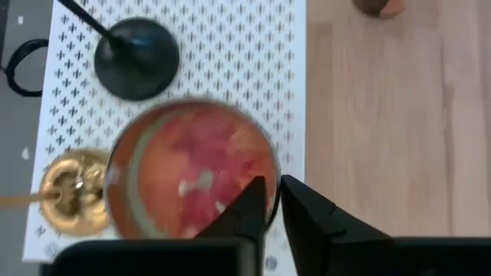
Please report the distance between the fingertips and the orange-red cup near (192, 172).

3.6 cm

